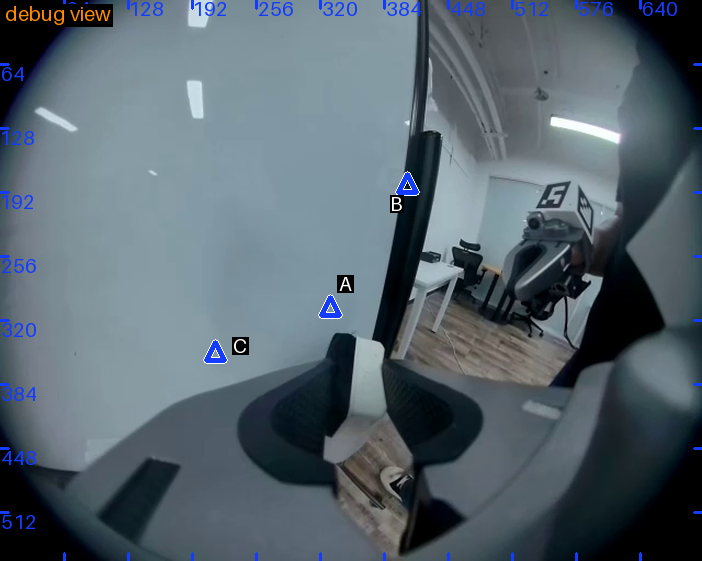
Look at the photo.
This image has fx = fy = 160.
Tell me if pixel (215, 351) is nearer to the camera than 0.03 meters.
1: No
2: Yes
1: No

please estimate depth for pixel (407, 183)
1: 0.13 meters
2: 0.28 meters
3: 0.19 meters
1: 0.13 meters

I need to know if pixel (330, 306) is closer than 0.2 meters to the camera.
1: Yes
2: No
1: Yes

